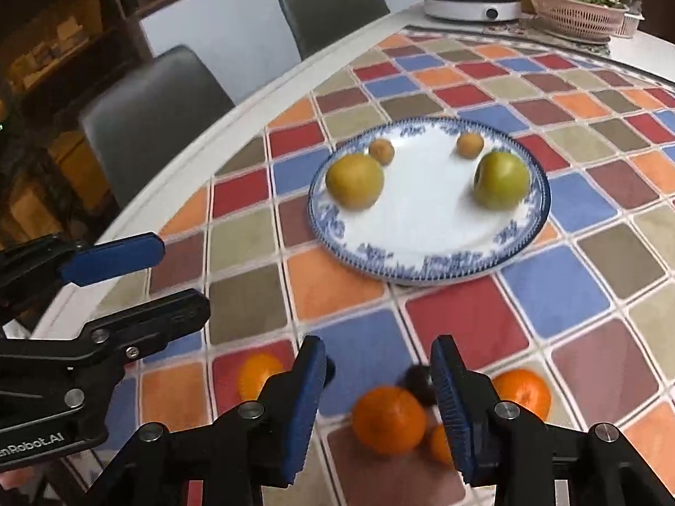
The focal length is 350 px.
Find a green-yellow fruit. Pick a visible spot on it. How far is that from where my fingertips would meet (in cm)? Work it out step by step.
Where the fingertips would meet: pixel (380, 348), depth ≈ 12.9 cm
Green-yellow fruit: pixel (355, 180), depth ≈ 28.2 cm
Forward = object depth − fingertip depth = 28.2 − 12.9 = 15.3 cm
Right of the fingertips ≈ -1.9 cm
Down from the fingertips ≈ -9.6 cm
Straight-line distance = √(forward² + right² + down²) = √(15.3² + (-1.9)² + (-9.6)²) = 18.2 cm
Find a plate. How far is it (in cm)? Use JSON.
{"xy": [424, 233], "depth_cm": 28.1}
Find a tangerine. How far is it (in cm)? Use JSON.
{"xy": [258, 368], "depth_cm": 20.1}
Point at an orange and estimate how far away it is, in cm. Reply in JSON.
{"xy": [386, 419], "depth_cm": 16.5}
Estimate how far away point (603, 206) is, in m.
0.276
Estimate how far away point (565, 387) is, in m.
0.189
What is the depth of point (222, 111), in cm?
80.3
